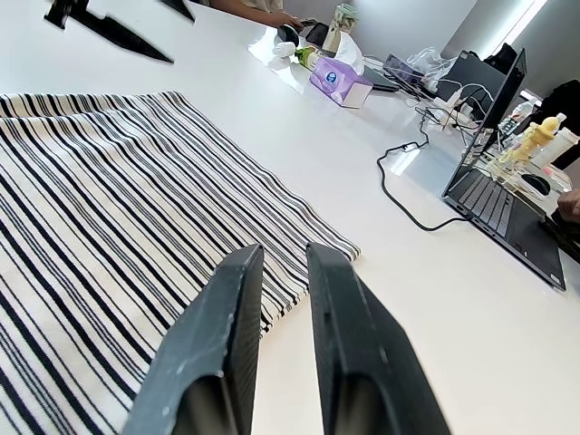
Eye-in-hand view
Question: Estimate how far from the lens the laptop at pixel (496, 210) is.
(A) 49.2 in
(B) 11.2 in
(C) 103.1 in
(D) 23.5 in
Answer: (D) 23.5 in

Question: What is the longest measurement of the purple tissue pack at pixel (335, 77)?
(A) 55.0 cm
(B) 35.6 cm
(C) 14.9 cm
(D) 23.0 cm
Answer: (C) 14.9 cm

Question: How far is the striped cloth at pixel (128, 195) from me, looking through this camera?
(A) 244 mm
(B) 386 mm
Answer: (A) 244 mm

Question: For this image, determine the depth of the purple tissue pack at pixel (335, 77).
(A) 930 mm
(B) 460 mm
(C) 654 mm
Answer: (C) 654 mm

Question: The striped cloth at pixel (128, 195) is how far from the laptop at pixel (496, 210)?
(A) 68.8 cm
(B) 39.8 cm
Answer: (A) 68.8 cm

